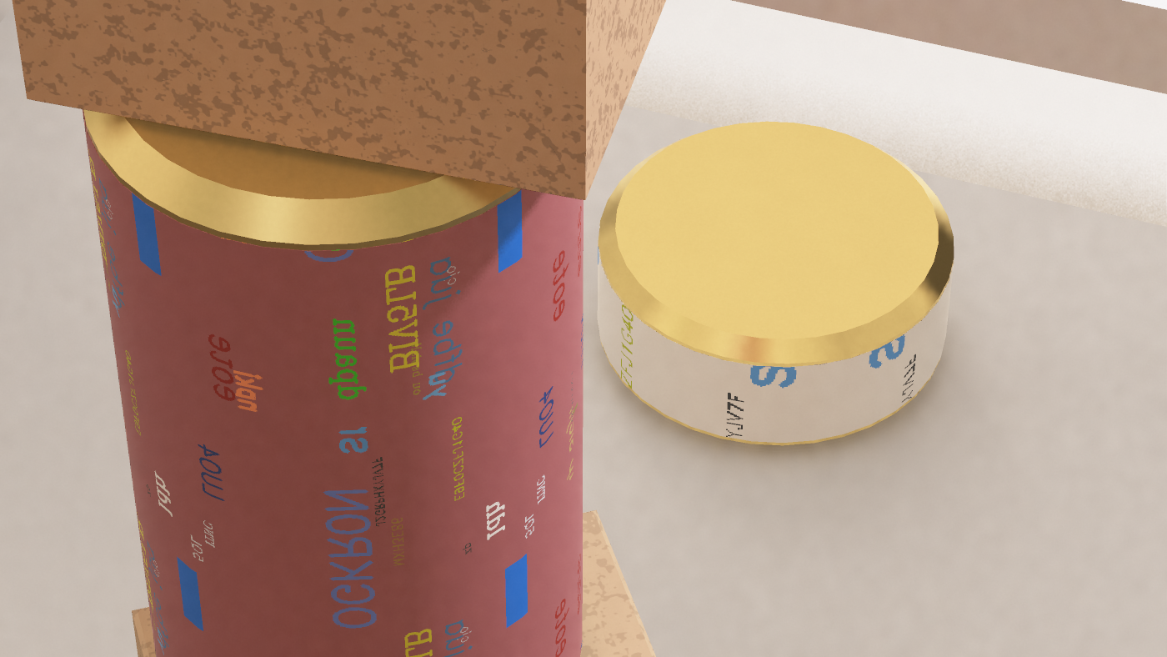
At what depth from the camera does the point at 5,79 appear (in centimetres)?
88.5

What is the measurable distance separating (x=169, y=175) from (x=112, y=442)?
376 millimetres

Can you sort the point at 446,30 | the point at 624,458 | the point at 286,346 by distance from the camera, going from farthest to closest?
the point at 624,458, the point at 286,346, the point at 446,30

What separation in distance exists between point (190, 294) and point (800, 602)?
34.7 cm

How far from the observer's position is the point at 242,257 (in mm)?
418

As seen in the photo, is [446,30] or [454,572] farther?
[454,572]

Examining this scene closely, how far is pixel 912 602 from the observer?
0.753m

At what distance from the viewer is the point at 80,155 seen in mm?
863

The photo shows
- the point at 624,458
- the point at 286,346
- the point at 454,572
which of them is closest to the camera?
the point at 286,346

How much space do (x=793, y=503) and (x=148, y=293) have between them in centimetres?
35.9

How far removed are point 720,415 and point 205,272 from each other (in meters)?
0.366

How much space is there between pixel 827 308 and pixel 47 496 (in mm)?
187

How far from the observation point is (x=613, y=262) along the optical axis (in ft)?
2.577

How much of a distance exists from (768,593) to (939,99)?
0.202 m

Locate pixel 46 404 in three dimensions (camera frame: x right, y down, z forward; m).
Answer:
(-0.129, 0.018, 0.797)

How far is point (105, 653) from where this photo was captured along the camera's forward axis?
2.433 ft

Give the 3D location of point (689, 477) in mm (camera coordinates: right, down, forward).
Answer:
(25, 35, 781)

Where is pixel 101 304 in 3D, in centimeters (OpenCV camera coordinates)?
(-11.9, -0.6, 82.2)

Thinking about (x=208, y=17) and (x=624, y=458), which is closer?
(x=208, y=17)

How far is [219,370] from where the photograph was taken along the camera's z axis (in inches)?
17.12

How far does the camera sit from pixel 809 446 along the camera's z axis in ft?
2.585

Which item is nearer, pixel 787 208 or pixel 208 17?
pixel 208 17

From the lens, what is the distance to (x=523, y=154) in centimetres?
41.1
